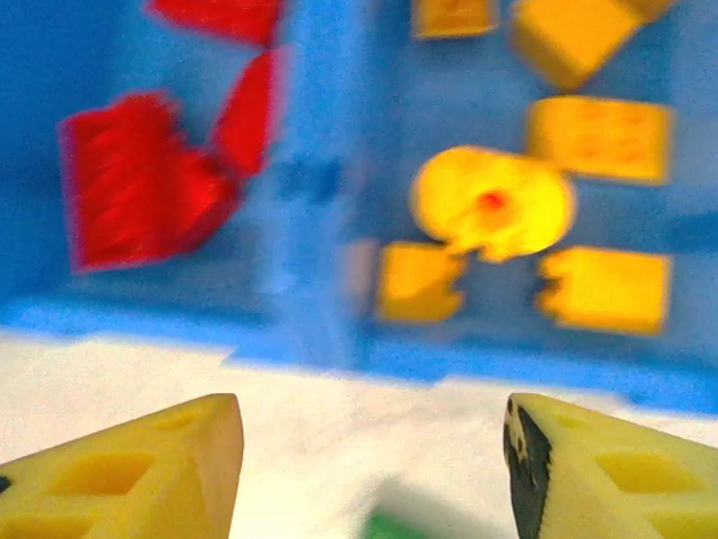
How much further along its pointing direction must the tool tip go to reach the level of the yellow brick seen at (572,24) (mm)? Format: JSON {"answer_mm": 162}
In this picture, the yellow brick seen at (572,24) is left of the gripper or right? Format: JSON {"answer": "right"}
